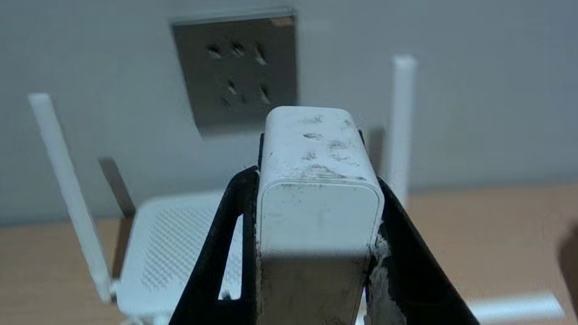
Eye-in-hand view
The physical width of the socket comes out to 8.2 cm.
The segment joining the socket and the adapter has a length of 21.0 cm.
